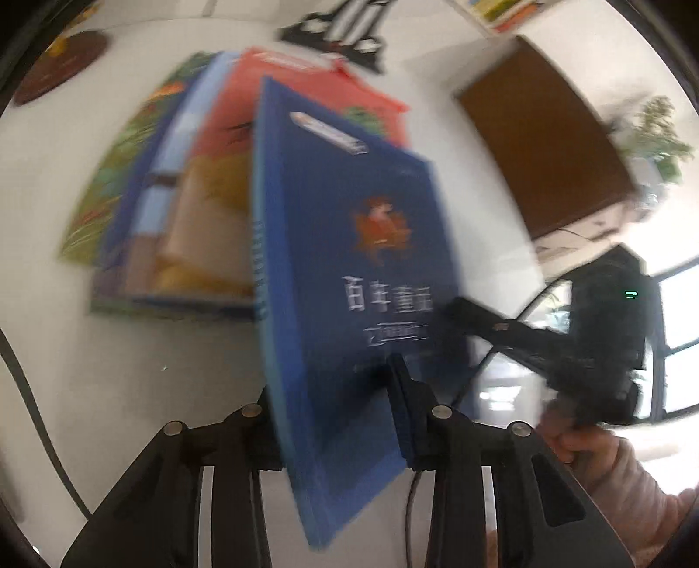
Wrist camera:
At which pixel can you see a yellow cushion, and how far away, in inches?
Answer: Not found
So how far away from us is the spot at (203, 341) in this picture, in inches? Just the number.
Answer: 4.8
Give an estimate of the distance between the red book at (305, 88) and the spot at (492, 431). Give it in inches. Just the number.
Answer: 9.5
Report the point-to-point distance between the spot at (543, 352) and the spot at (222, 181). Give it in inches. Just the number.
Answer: 7.6
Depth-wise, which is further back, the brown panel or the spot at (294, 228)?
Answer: brown panel
